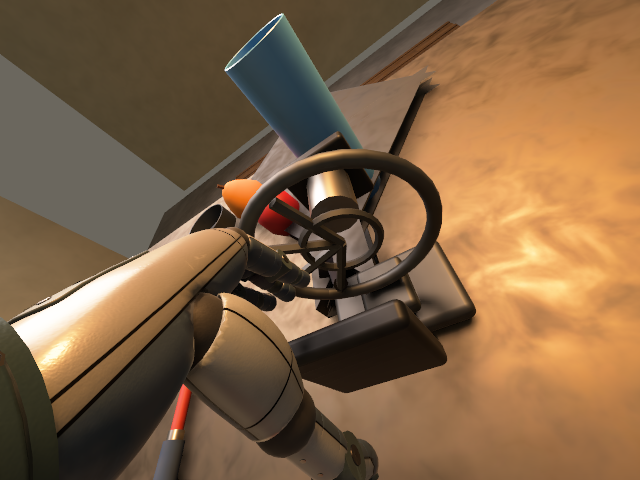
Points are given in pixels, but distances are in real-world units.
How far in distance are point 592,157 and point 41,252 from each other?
3429mm

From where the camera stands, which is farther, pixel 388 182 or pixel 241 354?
pixel 388 182

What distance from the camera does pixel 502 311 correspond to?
31.0 centimetres

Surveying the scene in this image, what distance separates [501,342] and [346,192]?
9.43 inches

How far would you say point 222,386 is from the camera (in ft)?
0.242

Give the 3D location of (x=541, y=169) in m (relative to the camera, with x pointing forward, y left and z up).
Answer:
(0.376, -0.312, 0.099)

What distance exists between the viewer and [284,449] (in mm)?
85

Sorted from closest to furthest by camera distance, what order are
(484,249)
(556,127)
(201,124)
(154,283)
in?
(154,283), (484,249), (556,127), (201,124)

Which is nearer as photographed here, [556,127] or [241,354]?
[241,354]

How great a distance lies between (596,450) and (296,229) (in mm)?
482

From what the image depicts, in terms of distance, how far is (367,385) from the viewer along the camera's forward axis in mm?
231

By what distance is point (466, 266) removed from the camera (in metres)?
0.361

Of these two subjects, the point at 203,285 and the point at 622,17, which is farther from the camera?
the point at 622,17

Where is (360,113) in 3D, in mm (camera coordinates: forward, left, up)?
(677, -103, 321)

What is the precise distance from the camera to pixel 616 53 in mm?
409

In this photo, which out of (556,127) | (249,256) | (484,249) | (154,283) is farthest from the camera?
(556,127)

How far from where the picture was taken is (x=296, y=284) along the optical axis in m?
0.192

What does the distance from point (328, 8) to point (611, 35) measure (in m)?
3.410

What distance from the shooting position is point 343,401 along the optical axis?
35.5 cm

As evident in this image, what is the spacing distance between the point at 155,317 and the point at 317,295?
294mm

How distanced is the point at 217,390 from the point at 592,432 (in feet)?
1.065

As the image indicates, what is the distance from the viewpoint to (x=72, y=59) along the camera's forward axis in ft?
10.006

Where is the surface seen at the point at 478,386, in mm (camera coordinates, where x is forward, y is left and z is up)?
(285, -169, -157)
